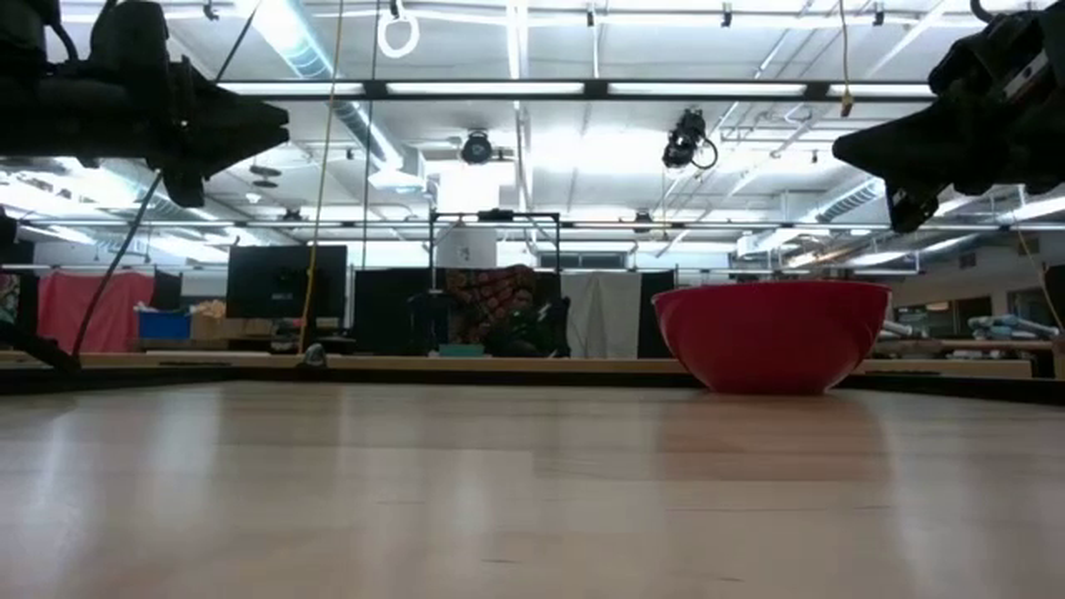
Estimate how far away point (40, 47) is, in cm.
39.3
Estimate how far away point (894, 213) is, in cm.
46.4
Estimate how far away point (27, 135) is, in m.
0.37
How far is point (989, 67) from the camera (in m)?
0.37
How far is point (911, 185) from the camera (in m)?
0.39
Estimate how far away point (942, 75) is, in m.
0.41
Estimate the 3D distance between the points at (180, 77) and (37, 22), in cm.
11.1
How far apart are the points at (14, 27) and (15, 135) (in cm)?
7.7
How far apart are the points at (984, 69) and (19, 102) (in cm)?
66.0
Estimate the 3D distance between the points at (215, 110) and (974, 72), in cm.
56.0
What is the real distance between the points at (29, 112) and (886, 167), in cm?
59.8
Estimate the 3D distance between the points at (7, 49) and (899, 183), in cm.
64.2
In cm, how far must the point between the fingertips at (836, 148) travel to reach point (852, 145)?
1.2
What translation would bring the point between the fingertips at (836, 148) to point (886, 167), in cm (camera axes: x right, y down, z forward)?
3.4, 1.4, -0.4
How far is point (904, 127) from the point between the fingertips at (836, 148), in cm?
4.2
